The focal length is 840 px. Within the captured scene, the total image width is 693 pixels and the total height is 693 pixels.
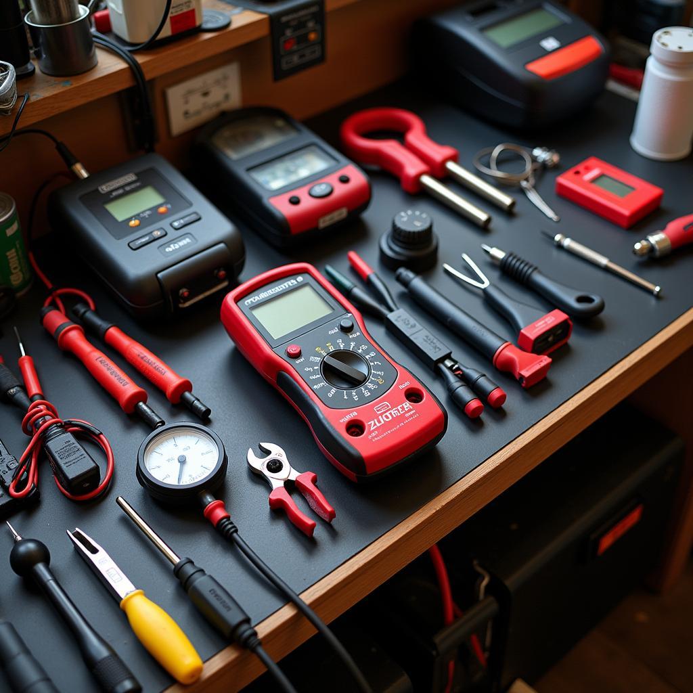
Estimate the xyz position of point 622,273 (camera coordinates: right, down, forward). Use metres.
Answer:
(0.34, -0.09, 1.04)

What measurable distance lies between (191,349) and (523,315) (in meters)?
0.38

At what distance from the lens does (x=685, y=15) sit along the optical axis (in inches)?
60.2

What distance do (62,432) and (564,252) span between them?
652 millimetres

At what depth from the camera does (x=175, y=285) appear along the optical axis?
3.15 ft

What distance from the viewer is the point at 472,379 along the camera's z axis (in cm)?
90

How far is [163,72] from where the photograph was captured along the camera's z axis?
3.54 ft

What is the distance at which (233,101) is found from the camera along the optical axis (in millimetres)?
1234

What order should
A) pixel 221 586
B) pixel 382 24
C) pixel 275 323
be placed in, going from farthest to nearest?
pixel 382 24, pixel 275 323, pixel 221 586

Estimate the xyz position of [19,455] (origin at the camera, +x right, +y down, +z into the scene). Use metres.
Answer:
(-0.33, 0.11, 0.85)

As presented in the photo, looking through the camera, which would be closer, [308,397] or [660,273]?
[308,397]

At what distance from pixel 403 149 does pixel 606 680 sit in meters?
0.91

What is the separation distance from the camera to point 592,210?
3.75 ft

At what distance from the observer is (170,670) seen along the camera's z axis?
0.68 meters

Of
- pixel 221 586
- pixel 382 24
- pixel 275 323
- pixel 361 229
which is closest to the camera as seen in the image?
pixel 221 586

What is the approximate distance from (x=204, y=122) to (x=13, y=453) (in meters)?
0.59

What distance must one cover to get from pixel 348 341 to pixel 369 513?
19 centimetres

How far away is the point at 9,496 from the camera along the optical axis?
804mm

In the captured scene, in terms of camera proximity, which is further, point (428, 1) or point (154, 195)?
point (428, 1)

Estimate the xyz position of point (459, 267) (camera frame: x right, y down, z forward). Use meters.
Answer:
(0.14, -0.10, 1.06)

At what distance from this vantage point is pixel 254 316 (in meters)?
0.92

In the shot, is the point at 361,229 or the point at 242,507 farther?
the point at 361,229

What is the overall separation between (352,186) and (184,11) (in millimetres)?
306
